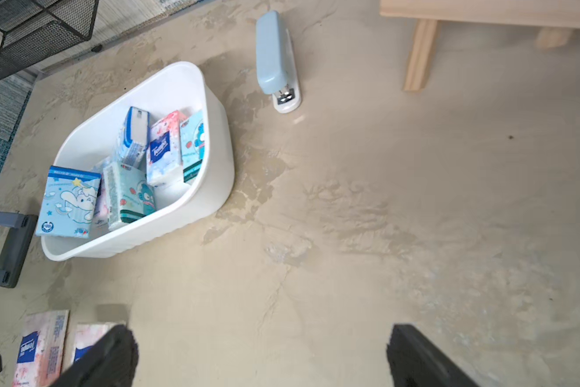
What's the distance from the claw tips to the storage box located at <216, 169>?
A) 11.2 inches B) 7.9 inches
B)
